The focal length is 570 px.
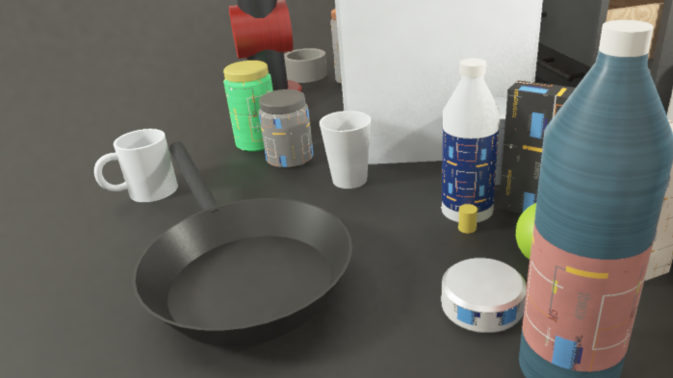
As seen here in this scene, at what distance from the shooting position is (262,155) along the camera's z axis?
954 millimetres

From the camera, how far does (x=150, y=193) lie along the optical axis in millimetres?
842

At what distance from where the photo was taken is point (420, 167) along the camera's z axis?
2.855ft

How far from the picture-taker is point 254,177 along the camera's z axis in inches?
34.95

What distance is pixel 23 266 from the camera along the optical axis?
73.0 centimetres

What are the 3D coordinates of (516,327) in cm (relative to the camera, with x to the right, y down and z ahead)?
(18.1, 14.0, 56.1)

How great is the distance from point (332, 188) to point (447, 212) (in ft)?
0.600

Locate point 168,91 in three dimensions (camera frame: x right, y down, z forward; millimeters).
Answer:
(-372, -215, 1273)

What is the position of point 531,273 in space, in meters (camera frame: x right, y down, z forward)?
(0.161, 0.070, 0.461)

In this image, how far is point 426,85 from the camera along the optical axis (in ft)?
2.707

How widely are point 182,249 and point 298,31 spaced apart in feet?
3.588

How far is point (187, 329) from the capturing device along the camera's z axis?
1.785ft

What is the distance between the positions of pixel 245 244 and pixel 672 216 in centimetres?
48.7

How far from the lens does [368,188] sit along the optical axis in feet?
2.722

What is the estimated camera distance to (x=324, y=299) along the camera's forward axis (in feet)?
1.930

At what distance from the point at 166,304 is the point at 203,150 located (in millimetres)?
409
